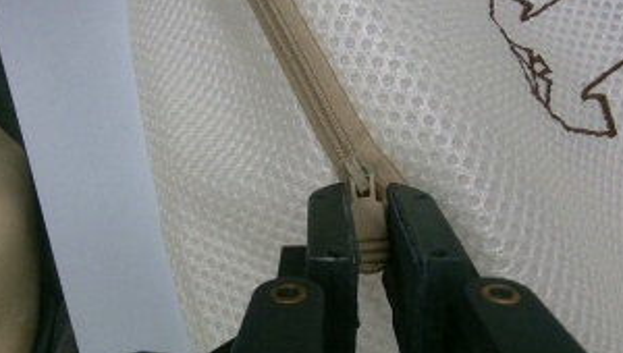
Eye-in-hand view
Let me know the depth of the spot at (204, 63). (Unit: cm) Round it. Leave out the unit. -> 14
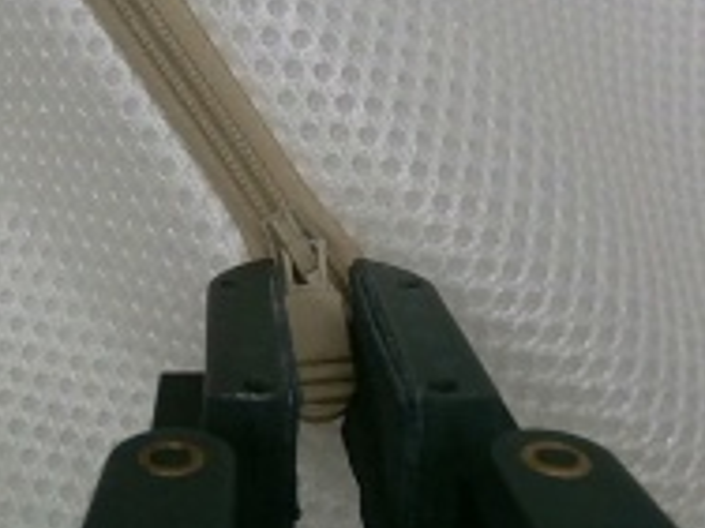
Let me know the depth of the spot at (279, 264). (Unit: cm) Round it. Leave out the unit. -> 10
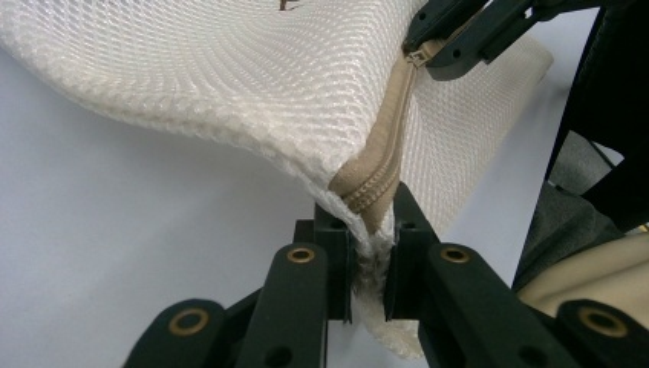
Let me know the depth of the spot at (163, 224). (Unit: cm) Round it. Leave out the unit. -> 12
